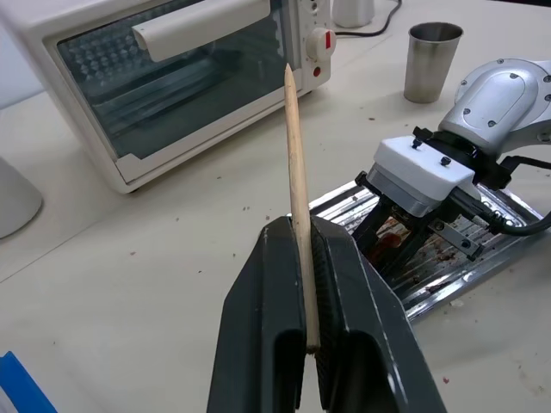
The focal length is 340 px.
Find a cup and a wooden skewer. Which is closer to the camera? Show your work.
Cup: at (433, 40), depth ≈ 43.5 cm
Wooden skewer: at (297, 171), depth ≈ 10.7 cm
Comparison: 10.7 < 43.5
Closer: wooden skewer
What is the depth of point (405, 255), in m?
0.258
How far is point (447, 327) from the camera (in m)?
0.245
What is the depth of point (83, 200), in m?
0.422
